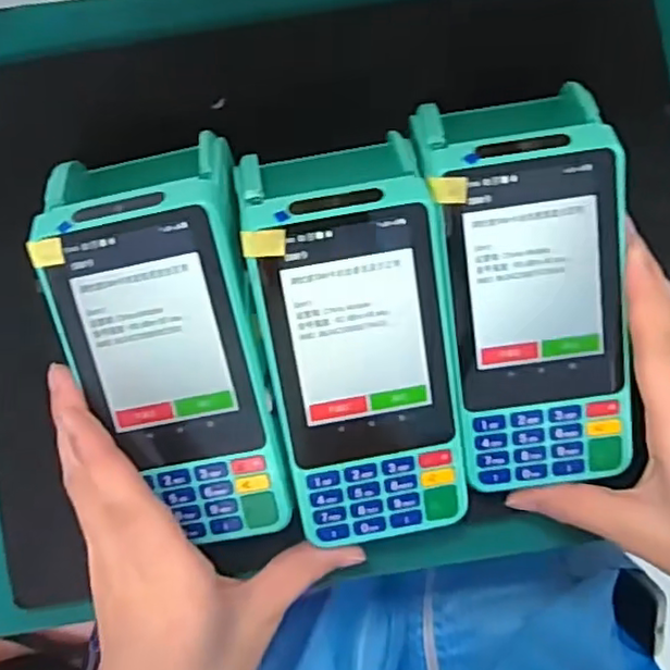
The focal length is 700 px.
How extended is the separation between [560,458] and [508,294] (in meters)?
0.08

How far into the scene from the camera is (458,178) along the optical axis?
27.2 cm

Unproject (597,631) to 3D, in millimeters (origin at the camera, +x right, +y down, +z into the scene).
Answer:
(178, 201, 471)

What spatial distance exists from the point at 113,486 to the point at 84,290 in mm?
77

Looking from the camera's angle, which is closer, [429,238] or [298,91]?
[429,238]

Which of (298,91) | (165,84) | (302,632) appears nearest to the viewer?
(165,84)

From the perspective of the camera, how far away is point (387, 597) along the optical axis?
460 mm

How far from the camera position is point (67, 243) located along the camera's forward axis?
26.7 centimetres

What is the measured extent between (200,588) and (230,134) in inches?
8.43

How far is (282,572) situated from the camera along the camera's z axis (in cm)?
29.8

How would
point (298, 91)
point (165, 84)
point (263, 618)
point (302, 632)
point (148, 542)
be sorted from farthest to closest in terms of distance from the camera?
1. point (302, 632)
2. point (298, 91)
3. point (165, 84)
4. point (263, 618)
5. point (148, 542)

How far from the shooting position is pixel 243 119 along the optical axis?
0.35 meters

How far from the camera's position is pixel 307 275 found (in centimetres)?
27.2

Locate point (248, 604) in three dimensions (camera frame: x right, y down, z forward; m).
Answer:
(-0.036, 0.113, 0.292)

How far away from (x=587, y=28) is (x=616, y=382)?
0.602 ft

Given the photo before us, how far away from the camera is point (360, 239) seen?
27.1 centimetres

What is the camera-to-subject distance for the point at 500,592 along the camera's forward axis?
476 mm

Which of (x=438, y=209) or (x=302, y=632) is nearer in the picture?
(x=438, y=209)

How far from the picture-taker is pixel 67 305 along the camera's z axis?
0.27m

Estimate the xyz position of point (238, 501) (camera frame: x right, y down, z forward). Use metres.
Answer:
(-0.040, 0.070, 0.292)

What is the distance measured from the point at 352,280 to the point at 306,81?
137 millimetres

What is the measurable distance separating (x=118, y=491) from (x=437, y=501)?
0.433ft
